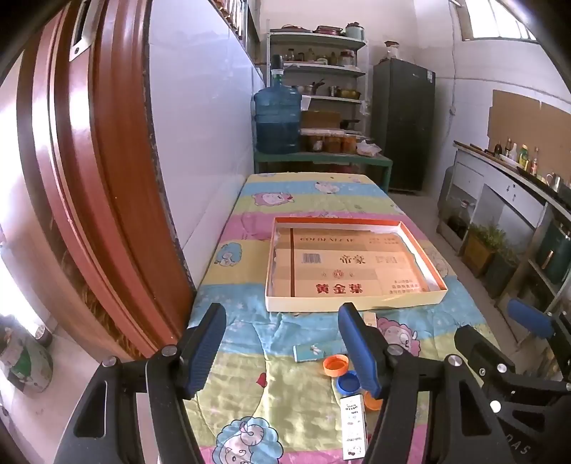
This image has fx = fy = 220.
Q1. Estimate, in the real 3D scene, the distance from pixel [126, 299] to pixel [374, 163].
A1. 50 in

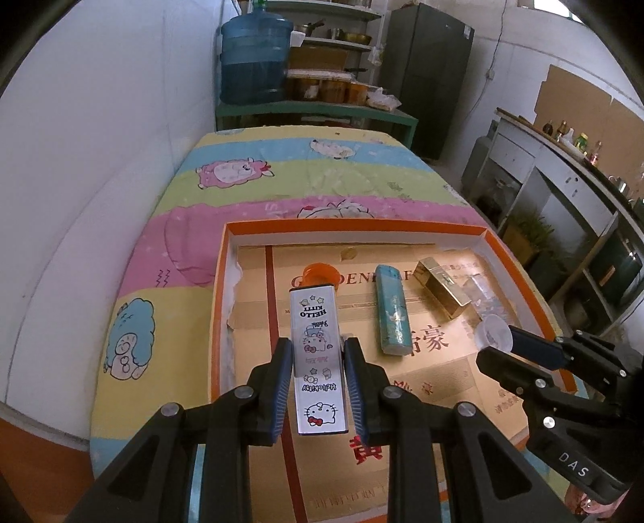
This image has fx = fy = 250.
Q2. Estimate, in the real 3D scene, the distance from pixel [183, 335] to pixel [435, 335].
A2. 8 in

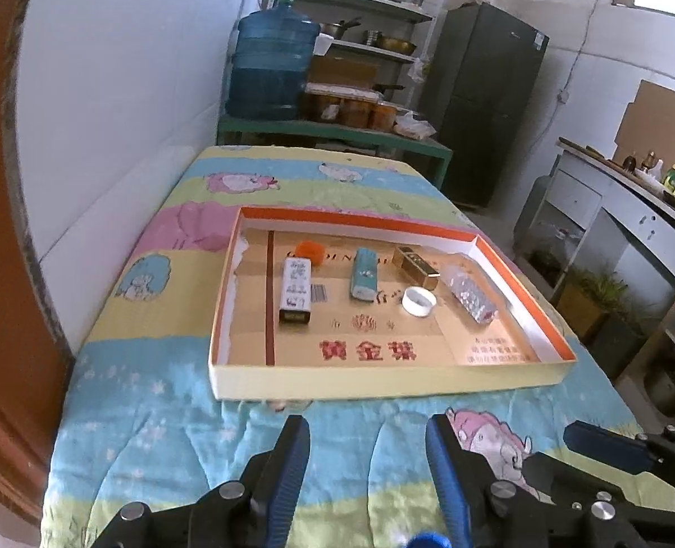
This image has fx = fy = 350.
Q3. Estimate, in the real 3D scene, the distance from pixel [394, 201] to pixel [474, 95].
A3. 71 in

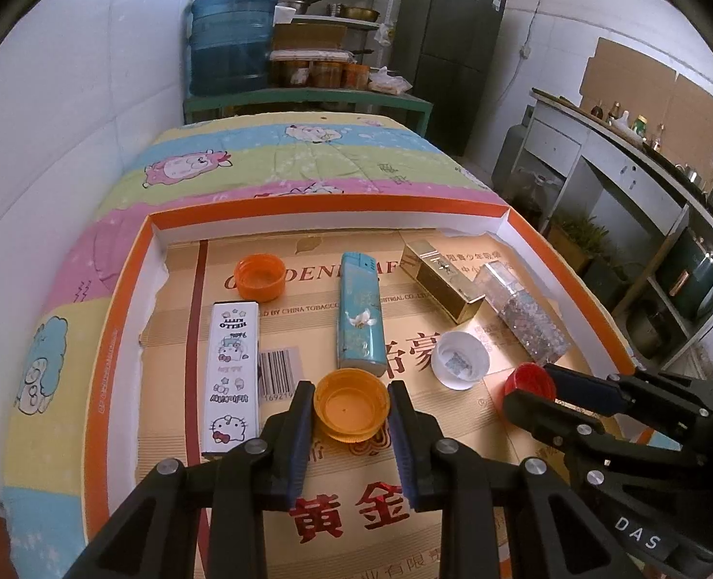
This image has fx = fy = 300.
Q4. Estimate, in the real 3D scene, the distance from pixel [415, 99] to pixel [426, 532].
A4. 44 in

